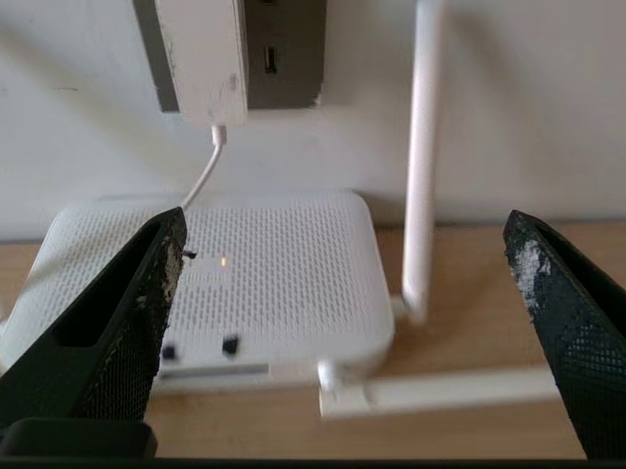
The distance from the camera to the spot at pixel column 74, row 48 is 20.0 cm.
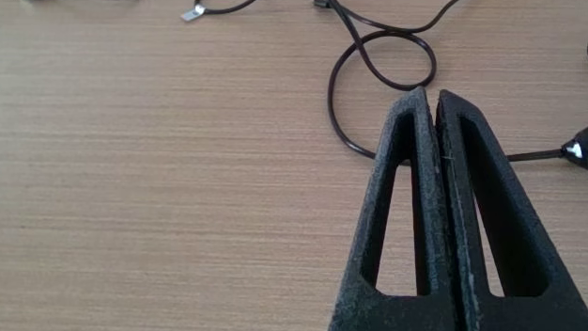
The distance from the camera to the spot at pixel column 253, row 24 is 46.2 cm.
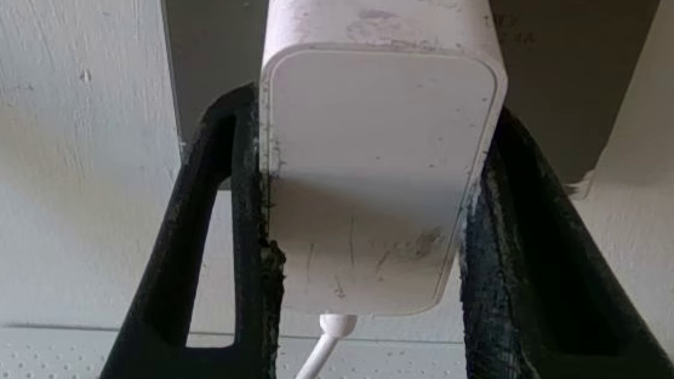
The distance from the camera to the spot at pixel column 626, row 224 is 17.9 cm.
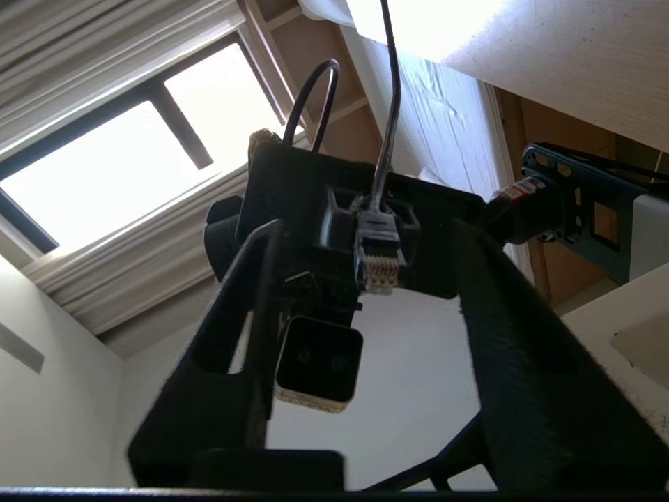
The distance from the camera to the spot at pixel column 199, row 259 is 288.7 cm.
